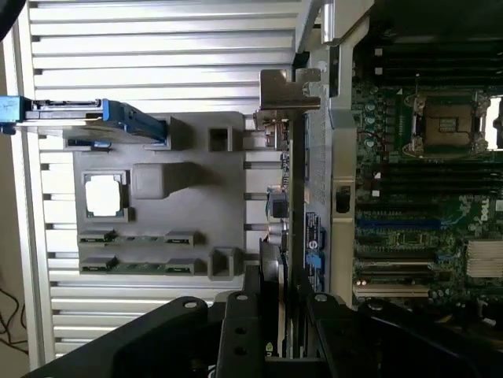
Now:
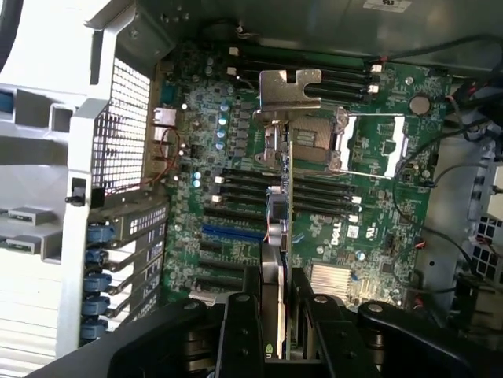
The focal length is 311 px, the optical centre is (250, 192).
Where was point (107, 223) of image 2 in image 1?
hidden
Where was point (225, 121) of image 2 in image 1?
[373, 119]
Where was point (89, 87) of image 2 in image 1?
[329, 100]
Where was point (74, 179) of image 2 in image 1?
[339, 187]
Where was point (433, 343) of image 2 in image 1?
on the gripper
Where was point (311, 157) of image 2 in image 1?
[455, 141]
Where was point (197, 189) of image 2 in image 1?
hidden
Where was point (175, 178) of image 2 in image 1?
hidden
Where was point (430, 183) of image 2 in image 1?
out of view
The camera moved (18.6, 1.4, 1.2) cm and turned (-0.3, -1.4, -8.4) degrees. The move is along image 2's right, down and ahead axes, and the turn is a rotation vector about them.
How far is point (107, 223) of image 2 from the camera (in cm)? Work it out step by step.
Match in image 1: hidden, so can't triangulate
Estimated depth ~ 24.7 cm
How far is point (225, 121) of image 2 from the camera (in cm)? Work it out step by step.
Match in image 1: (373, 119)
Lens distortion: small
Corrected for the turn = (373, 119) rotated by (0.3, 1.4, 8.4) degrees = (392, 136)
Disparity in x = 392 - 225 = 167 px
Pixels from centre = 392 - 250 = 142 px
Depth = (focal length * move right - pixels from centre * move ahead) / disparity = (311 * 18.6 - 142 * 1.2) / 167 = (5784.6 - 170.4) / 167 = 5614.2 / 167 = 33.6 cm
